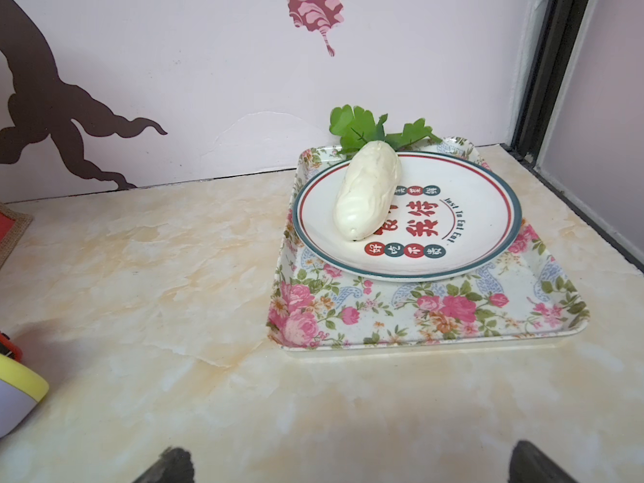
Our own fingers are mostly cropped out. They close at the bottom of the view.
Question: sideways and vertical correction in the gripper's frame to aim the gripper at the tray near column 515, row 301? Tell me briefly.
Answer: It's 0.121 m right and 0.034 m down.

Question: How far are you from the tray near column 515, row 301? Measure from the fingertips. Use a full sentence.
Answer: The gap between the jaw tips and the tray near column 515, row 301 is about 0.194 m.

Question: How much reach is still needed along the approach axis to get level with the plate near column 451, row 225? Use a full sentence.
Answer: Counting only the direction the gripper points, the plate is ahead of the jaw tips by 0.227 m.

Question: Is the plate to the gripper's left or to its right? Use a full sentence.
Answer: The side of the gripper that the plate is on is the right.

